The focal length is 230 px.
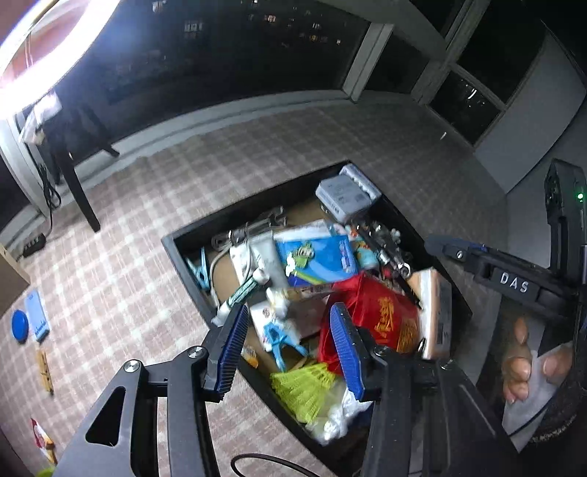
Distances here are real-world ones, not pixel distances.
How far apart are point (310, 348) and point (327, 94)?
65.3cm

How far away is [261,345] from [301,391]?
0.219ft

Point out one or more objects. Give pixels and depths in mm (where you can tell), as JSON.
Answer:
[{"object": "red packet", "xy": [382, 323], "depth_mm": 197}, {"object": "dark table leg", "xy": [83, 198]}, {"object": "blue round lid", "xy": [19, 326]}, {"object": "wooden peg", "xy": [45, 371]}, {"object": "blue card", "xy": [37, 316]}, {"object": "black open container", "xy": [191, 272]}]

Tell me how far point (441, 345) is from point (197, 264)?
0.321 m

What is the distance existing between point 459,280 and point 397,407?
431 mm

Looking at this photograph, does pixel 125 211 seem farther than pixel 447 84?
No

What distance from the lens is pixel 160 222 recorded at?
0.861 ft

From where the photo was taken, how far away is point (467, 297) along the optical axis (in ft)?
1.103

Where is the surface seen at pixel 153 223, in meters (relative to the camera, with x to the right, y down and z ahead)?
(-0.181, -0.032, 0.260)

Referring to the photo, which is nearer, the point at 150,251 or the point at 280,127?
the point at 150,251

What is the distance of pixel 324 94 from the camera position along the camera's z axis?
543 millimetres

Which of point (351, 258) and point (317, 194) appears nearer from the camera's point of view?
point (351, 258)

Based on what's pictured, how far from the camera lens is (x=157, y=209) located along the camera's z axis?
0.270 meters

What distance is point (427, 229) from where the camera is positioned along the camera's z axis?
1.254 ft

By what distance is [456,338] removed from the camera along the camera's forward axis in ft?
0.941

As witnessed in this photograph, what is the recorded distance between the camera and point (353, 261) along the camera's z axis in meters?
0.250

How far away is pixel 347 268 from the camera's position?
24.5cm

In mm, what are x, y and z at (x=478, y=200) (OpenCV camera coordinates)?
(612, -152, 533)
